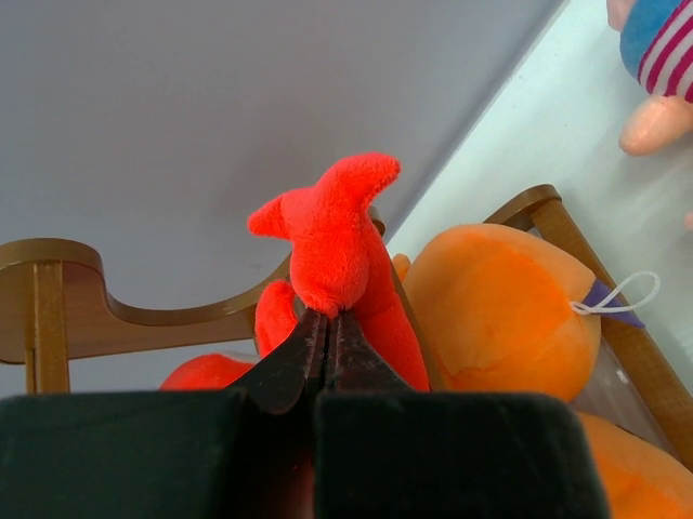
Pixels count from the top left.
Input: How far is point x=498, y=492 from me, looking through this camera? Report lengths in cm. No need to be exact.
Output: 3
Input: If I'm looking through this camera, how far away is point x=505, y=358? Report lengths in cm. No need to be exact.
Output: 21
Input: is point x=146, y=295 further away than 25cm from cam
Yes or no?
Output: yes
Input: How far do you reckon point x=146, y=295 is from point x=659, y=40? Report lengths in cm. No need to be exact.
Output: 37
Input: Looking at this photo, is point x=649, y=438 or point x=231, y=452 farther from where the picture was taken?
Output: point x=649, y=438
